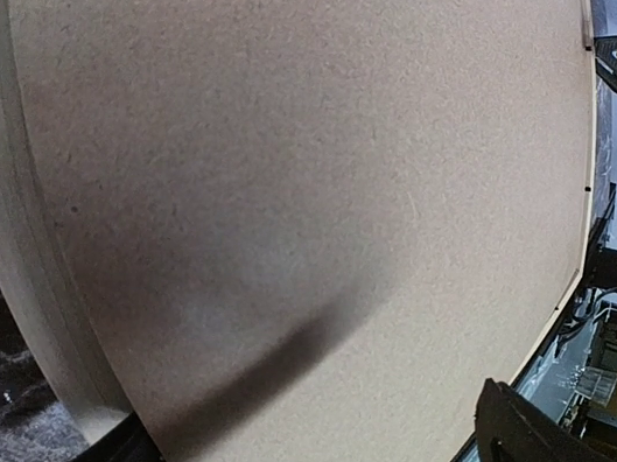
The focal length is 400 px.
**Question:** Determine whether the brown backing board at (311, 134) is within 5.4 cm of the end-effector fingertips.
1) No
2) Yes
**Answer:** 1) No

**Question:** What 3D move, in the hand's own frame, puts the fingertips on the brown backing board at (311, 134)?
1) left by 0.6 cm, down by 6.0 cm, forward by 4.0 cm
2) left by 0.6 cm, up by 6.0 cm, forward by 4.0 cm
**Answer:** 2) left by 0.6 cm, up by 6.0 cm, forward by 4.0 cm

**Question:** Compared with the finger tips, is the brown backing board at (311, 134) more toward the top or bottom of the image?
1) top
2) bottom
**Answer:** 1) top

